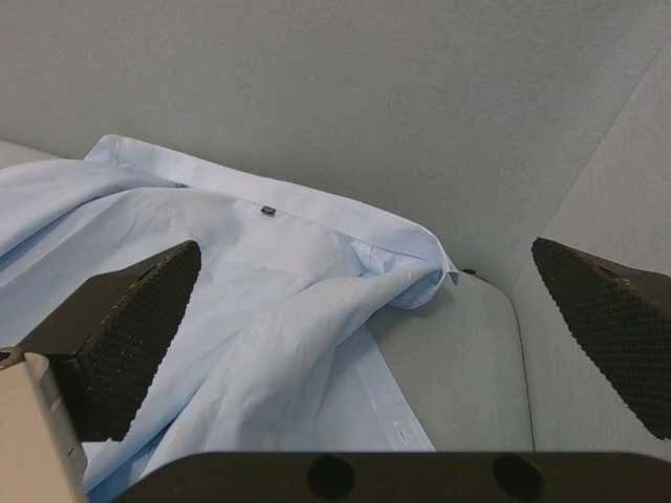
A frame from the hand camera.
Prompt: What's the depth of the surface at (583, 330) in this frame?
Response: ~8.9 cm

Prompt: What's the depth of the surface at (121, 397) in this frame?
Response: ~7.1 cm

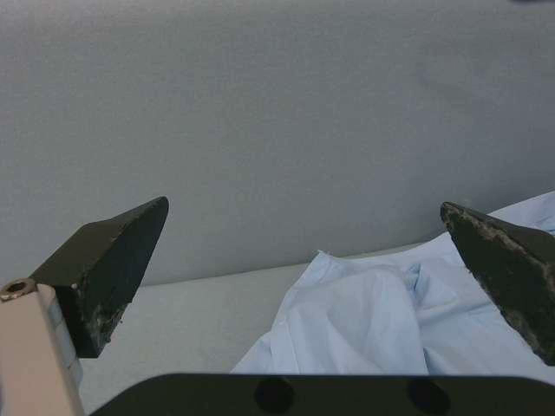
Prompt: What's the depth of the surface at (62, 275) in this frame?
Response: ~7.4 cm

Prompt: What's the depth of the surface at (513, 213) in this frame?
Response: ~44.8 cm

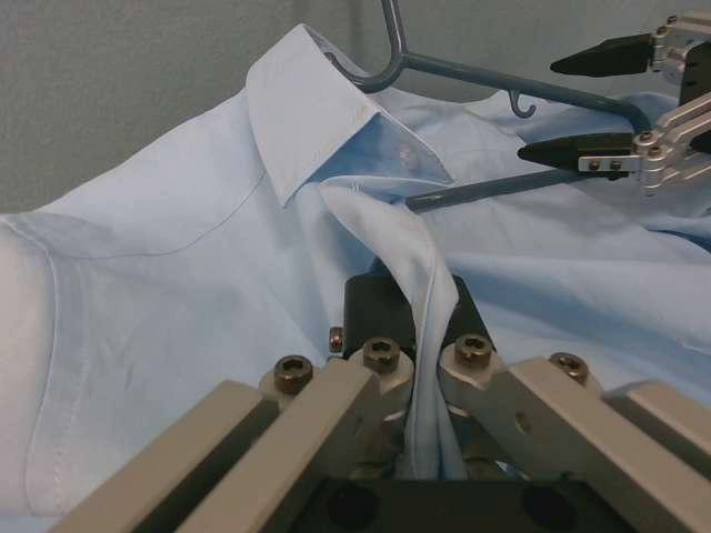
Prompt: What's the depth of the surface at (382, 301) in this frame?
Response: ~16.1 cm

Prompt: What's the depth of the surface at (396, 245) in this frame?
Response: ~16.8 cm

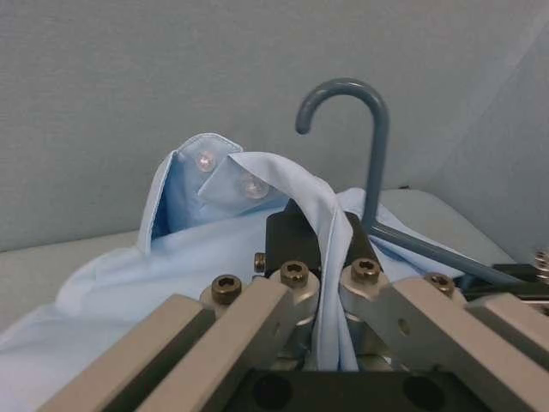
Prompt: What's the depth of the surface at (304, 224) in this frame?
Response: ~16.5 cm

